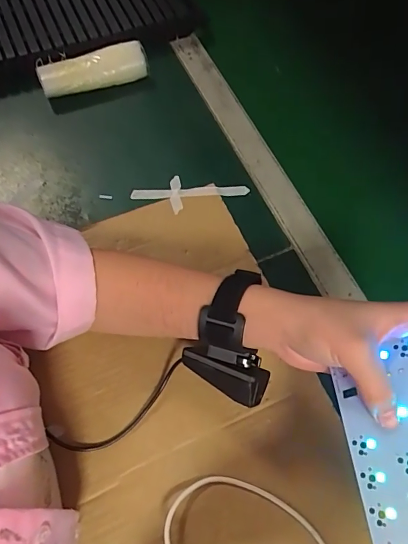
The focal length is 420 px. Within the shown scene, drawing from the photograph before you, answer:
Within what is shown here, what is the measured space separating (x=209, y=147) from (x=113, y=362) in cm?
27.4

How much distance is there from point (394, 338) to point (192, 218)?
25.5 centimetres

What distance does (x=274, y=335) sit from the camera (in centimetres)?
29.5

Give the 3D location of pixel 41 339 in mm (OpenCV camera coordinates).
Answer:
(-139, 58, 359)

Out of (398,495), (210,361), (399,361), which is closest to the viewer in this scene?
(398,495)

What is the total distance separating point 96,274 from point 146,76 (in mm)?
315

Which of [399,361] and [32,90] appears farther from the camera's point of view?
[32,90]

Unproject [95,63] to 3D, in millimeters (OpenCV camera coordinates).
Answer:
(-131, -252, 506)

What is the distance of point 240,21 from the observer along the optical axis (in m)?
0.829

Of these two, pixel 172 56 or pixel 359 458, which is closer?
pixel 359 458

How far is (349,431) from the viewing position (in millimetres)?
275

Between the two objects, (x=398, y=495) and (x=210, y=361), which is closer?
(x=398, y=495)

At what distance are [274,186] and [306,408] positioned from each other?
0.249m

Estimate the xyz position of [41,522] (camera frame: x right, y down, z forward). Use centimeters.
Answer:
(-9.5, 14.7, 24.7)

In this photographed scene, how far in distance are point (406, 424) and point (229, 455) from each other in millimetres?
166

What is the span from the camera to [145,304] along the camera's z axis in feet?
1.100

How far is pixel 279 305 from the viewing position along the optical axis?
292 millimetres

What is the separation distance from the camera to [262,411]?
387mm

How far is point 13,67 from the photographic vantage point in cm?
51.2

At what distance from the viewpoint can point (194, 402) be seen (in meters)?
0.384

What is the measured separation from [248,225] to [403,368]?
0.242 metres

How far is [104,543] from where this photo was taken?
1.113ft

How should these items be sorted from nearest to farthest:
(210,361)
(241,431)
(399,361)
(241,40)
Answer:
(399,361) → (210,361) → (241,431) → (241,40)
